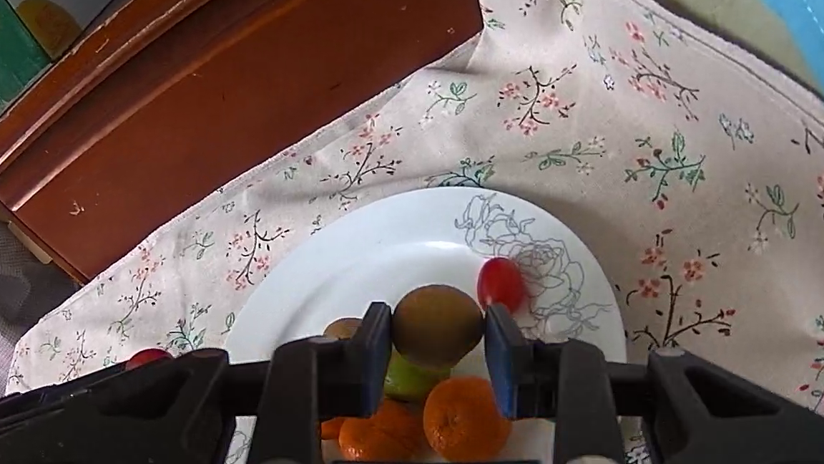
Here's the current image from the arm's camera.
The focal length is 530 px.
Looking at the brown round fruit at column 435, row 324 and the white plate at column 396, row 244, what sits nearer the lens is the brown round fruit.
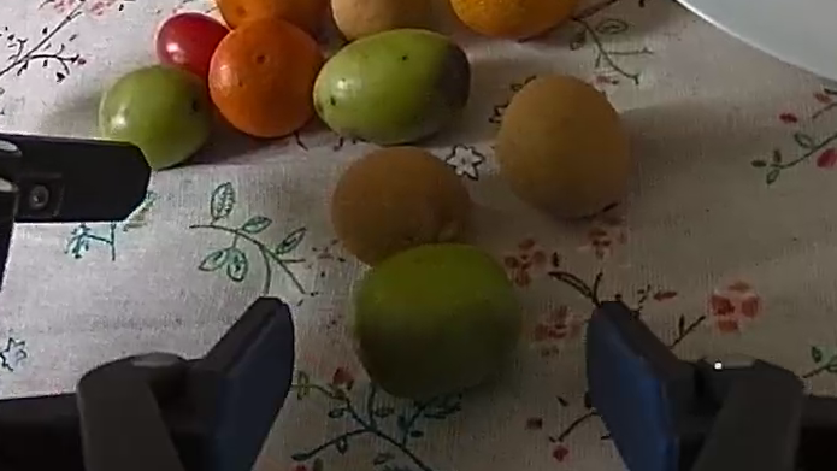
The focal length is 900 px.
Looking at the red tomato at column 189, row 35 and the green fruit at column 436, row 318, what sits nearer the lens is the green fruit.
